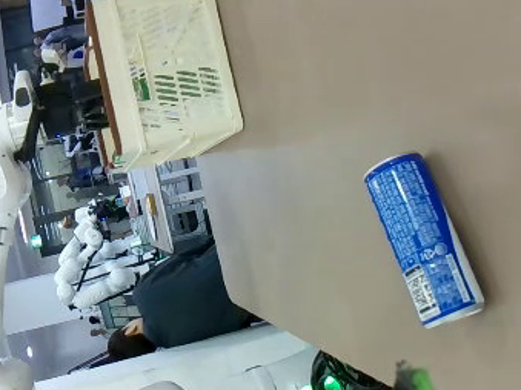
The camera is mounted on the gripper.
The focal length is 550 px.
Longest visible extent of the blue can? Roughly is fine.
~133mm
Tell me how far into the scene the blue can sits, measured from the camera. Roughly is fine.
~402mm
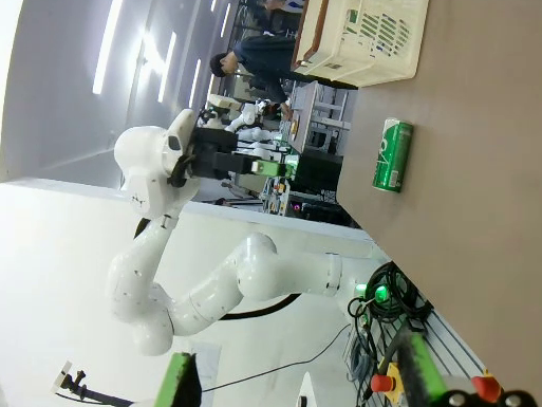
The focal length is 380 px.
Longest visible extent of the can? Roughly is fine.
~132mm
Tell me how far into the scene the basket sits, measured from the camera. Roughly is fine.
~621mm
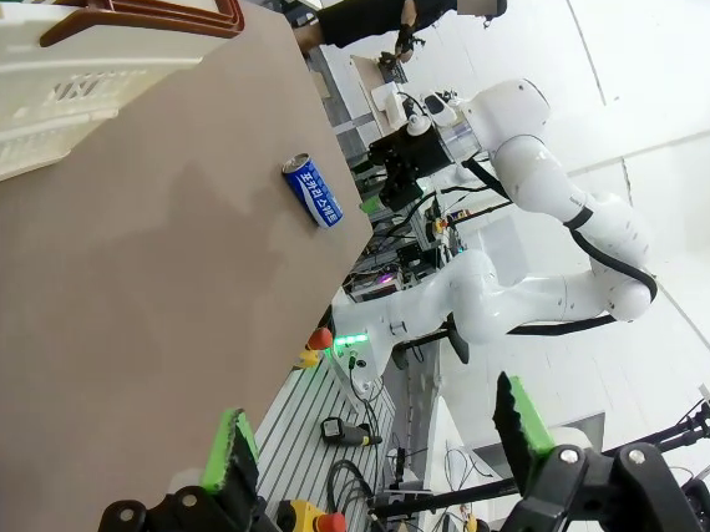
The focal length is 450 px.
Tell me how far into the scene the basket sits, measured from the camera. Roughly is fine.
~164mm
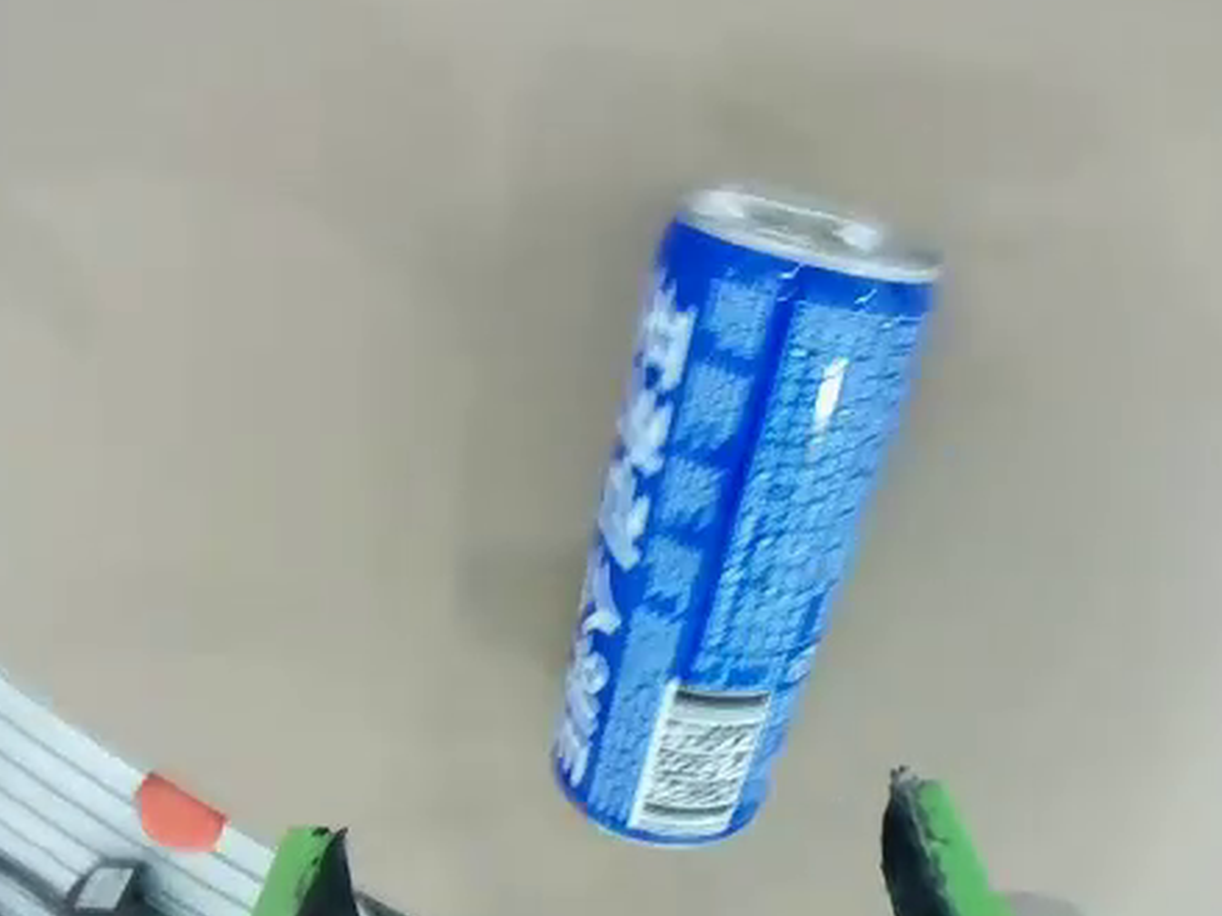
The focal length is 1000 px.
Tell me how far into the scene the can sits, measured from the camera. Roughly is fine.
~179mm
